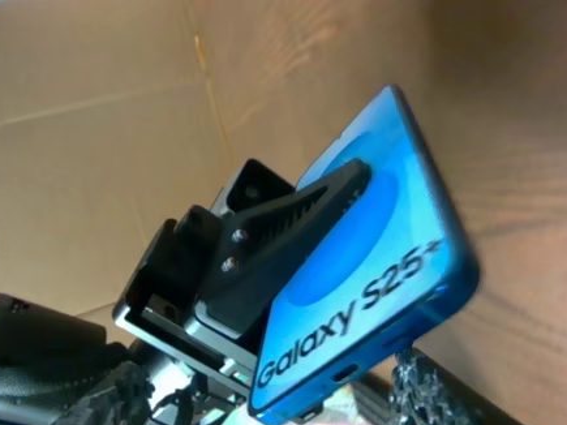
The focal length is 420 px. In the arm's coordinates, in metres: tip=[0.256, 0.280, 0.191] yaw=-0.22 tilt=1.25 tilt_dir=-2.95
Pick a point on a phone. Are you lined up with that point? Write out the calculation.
Phone: pixel (385, 279)
Spot straight below the gripper: (357, 351)
Error right in the image ~ -0.012 m (measured parallel to the ground, though from here the point appears right of the landing spot)
Error up in the image ~ 0.009 m
Image right, in the arm's axes = (cos(yaw), sin(yaw)) = (cos(-0.22), sin(-0.22)) = (0.976, -0.218)
Image up, in the arm's axes = (-sin(yaw), cos(yaw)) = (0.218, 0.976)
Move = error right * image right + error up * image up = -0.012 * (0.976, -0.218) + 0.009 * (0.218, 0.976) = (-0.010, 0.011) m
Goal = tip + move = (0.256, 0.280) + (-0.010, 0.011) = (0.246, 0.291) m
Distance to move = sqrt((-0.010)**2 + 0.011**2) = 0.015 m
Lined up (within 0.02 m)? 0.015 < 0.02, so yes
